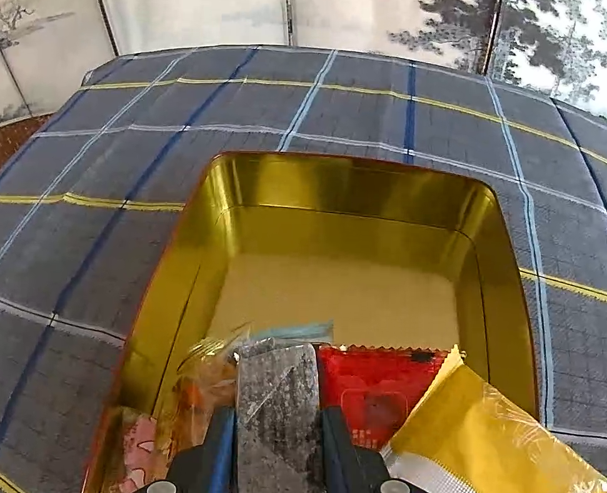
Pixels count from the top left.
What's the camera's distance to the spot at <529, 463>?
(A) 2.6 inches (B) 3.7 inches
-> B
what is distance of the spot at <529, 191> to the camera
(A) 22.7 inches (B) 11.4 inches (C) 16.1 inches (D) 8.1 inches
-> B
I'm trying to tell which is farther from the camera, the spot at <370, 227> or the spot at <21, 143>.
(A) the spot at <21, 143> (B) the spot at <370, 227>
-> A
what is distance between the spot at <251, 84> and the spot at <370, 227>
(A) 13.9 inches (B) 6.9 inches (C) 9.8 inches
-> C
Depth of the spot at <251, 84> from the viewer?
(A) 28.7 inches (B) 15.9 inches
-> B
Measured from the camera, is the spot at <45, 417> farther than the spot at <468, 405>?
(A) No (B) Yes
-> B
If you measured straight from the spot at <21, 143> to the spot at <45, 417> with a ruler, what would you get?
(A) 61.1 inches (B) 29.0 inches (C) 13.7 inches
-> A
